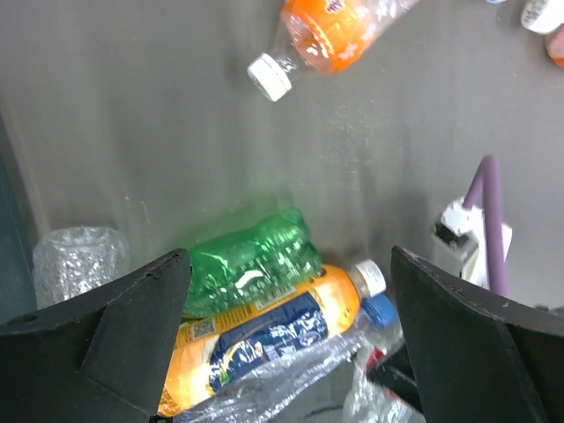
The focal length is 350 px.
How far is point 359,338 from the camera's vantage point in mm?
325

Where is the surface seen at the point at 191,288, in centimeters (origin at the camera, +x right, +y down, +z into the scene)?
(-7.4, 5.9, 26.7)

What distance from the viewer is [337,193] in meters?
0.32

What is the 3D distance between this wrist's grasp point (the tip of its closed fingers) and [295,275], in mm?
117

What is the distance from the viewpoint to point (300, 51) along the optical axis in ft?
0.79

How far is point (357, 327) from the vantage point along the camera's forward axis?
12.59 inches

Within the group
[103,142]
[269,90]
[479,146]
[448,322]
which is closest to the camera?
[448,322]

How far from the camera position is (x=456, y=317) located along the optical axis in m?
0.09

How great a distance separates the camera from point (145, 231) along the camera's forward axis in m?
0.29

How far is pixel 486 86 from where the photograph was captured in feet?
1.04

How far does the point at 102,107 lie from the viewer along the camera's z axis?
0.26 metres

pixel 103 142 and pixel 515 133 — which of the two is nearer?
pixel 103 142

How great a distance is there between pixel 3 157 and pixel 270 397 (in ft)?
0.94

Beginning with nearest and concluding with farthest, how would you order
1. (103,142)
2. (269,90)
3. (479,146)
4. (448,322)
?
1. (448,322)
2. (269,90)
3. (103,142)
4. (479,146)

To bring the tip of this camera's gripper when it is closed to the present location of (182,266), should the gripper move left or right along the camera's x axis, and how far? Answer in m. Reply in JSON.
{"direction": "left", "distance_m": 0.043}

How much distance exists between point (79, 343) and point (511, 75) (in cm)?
39.0

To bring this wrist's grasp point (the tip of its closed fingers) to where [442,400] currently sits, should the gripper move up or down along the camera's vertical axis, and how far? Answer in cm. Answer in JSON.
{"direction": "down", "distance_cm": 3.5}

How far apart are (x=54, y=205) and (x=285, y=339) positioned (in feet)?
0.69

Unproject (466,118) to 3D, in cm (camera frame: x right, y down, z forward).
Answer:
(17.0, -8.8, 32.3)

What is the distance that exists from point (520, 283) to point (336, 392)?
242mm

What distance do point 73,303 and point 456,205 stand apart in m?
0.27

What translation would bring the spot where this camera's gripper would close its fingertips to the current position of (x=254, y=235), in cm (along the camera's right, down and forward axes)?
(-2.6, -0.1, 11.7)

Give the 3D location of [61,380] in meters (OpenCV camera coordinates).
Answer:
(-0.045, 0.034, 0.068)

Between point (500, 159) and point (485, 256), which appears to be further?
point (500, 159)

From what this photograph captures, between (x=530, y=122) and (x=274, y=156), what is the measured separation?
0.849 ft

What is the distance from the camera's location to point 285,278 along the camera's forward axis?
0.26m

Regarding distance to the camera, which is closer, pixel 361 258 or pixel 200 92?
pixel 200 92
